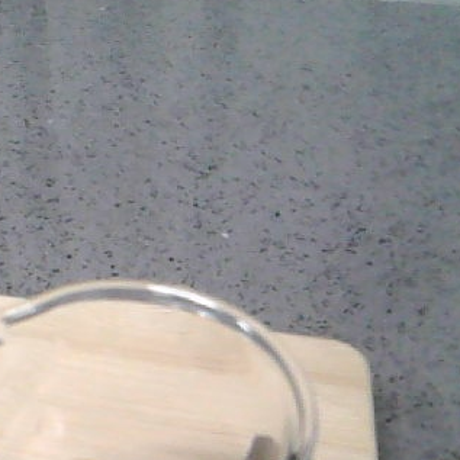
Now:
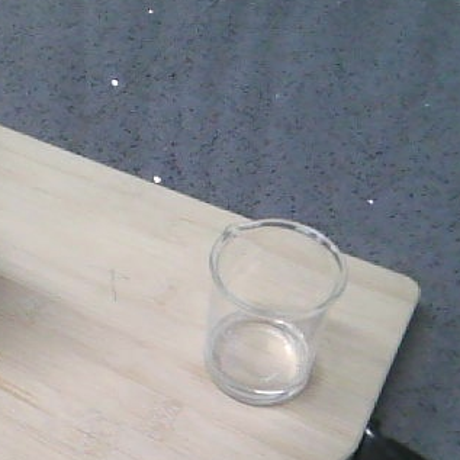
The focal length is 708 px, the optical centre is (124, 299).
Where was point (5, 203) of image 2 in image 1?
out of view
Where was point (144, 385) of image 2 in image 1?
out of view
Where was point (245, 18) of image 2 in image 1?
out of view
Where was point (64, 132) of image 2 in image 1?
out of view
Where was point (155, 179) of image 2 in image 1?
out of view
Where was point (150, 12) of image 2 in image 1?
out of view
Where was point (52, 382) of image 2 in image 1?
out of view
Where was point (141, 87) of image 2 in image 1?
out of view
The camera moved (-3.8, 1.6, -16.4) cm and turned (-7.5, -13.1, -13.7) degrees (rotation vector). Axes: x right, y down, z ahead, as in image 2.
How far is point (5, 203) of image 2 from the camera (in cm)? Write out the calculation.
Same point in image 1: out of view, so can't triangulate
Estimated depth ≈ 36.8 cm
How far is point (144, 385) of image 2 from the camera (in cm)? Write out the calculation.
Same point in image 1: out of view, so can't triangulate
Estimated depth ≈ 29.4 cm
